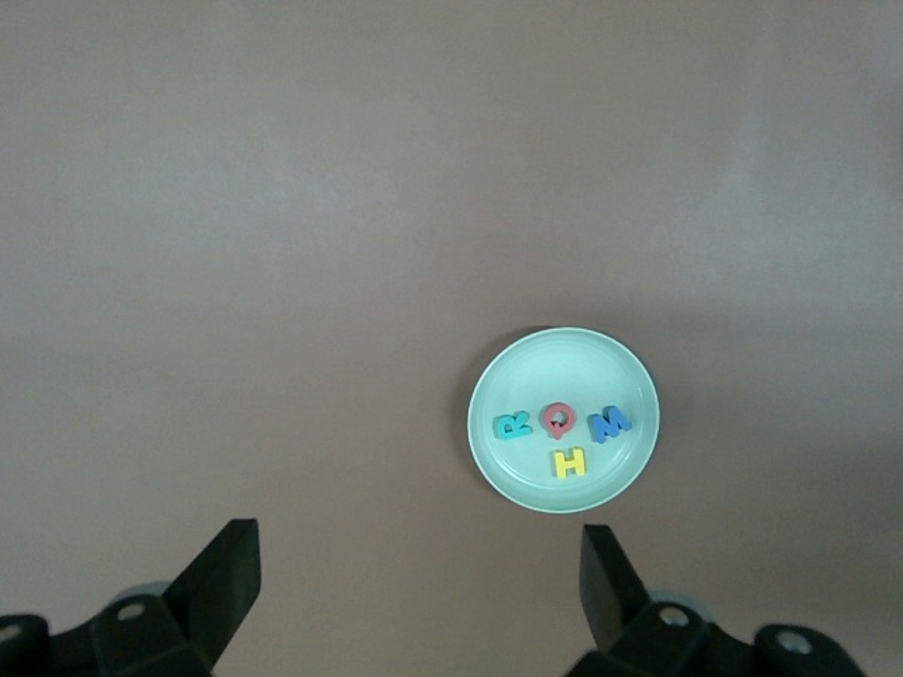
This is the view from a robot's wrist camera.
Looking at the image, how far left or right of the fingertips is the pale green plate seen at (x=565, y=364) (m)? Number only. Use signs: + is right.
0.124
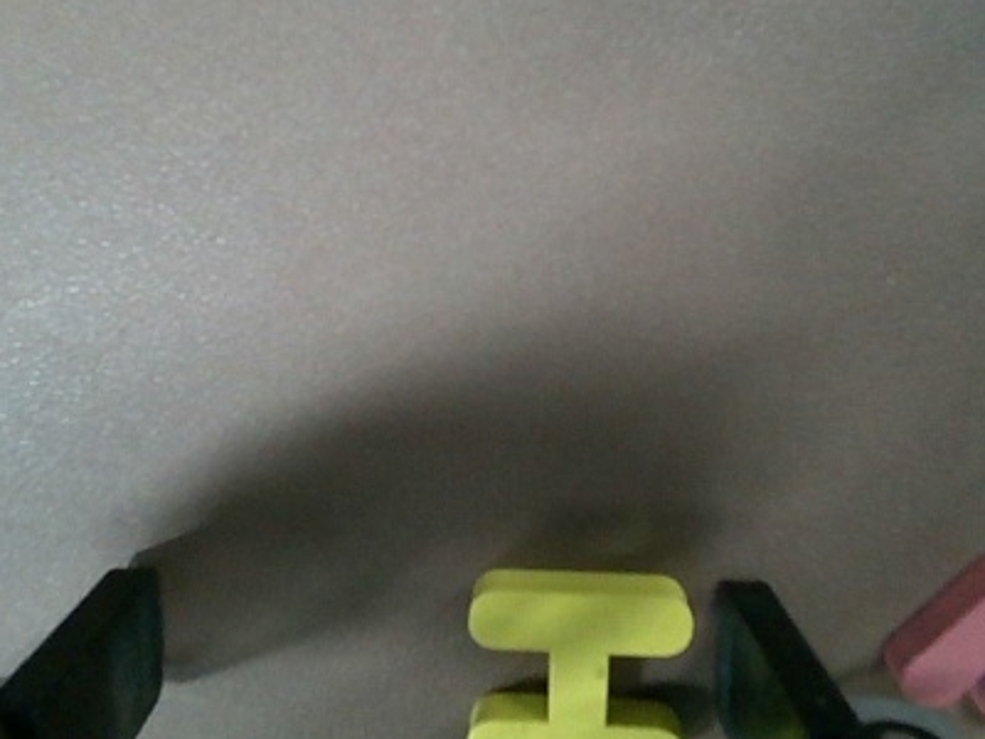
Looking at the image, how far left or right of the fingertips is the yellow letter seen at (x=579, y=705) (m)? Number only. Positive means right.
0.022
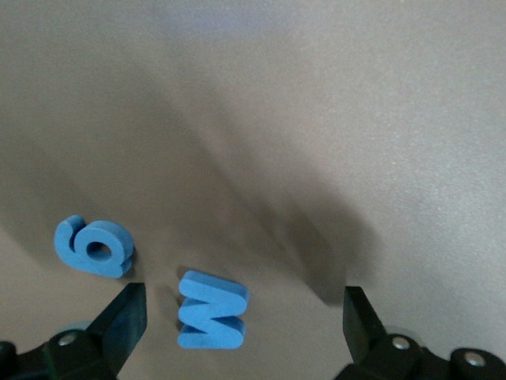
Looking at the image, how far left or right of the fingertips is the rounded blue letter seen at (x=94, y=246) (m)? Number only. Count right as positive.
-0.069
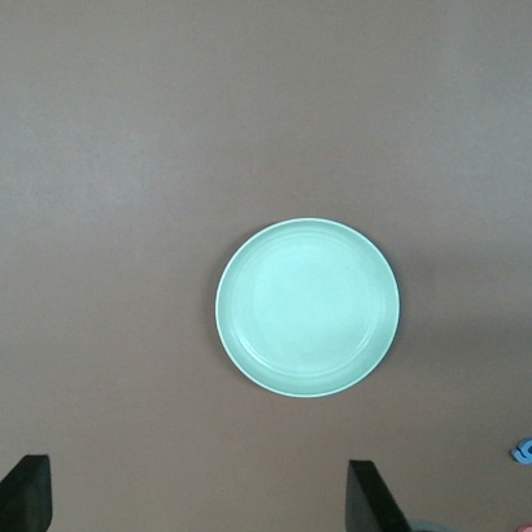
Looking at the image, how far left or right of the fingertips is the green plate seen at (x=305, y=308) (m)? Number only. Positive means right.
0.094
